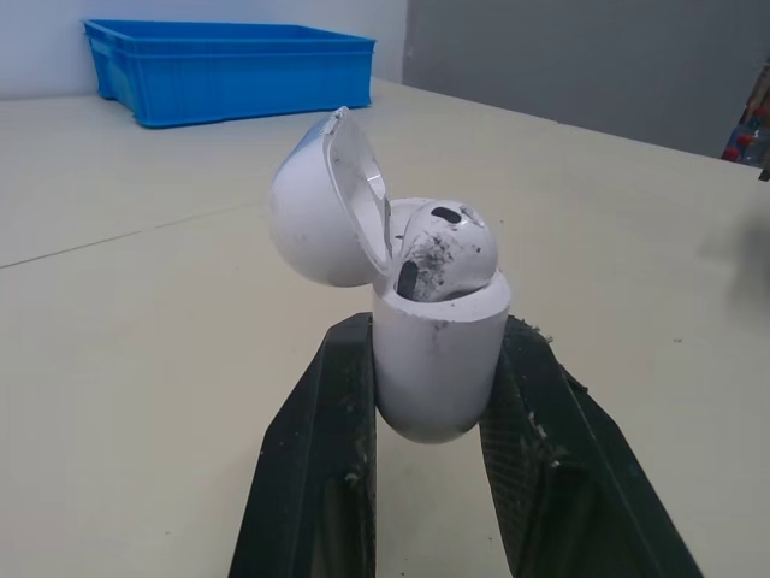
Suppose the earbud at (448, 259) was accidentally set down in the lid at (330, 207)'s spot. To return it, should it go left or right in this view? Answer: right
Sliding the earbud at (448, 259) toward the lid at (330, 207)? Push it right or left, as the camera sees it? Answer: left
